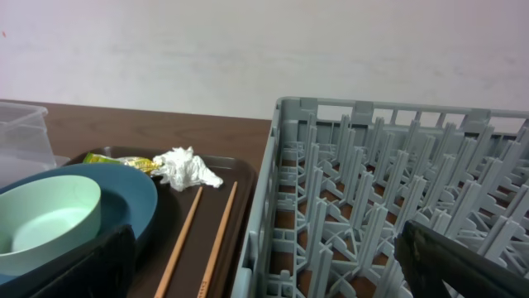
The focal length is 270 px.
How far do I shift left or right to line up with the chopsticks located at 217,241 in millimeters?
The side-to-side move that centers the gripper on the chopsticks located at 217,241 is 51 millimeters to the left.

